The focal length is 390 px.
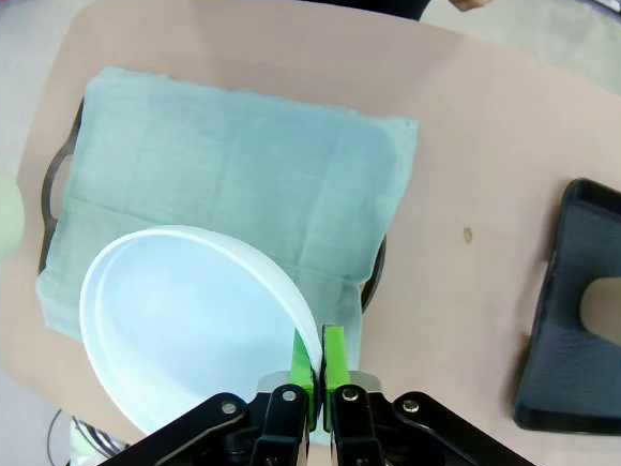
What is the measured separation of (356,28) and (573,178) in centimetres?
31.2

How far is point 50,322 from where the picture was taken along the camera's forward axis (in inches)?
16.99

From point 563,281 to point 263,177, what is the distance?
14.04 inches

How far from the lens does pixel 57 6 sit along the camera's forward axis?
52.57 inches

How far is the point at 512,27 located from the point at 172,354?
64.81 inches

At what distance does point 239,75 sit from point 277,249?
20.8 centimetres

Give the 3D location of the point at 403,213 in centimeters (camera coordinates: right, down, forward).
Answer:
(9.7, -2.0, 40.0)

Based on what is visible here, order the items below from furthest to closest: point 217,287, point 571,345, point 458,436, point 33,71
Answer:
point 33,71, point 571,345, point 217,287, point 458,436

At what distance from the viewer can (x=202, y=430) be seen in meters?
0.09

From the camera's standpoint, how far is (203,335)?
0.554 feet

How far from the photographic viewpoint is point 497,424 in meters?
0.38

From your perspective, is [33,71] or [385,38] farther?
[33,71]

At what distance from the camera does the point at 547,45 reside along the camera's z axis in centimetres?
124.0

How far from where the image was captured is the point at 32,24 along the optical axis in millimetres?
1348

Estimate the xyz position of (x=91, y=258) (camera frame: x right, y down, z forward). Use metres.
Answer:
(-0.268, 0.030, 0.424)

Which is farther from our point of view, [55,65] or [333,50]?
[55,65]

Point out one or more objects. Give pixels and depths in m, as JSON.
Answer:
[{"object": "black tray", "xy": [559, 344], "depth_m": 0.371}, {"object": "mat", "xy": [235, 178], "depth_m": 0.412}, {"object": "light blue bowl", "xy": [192, 317], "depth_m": 0.167}]

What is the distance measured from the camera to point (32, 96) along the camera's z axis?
1.31 metres
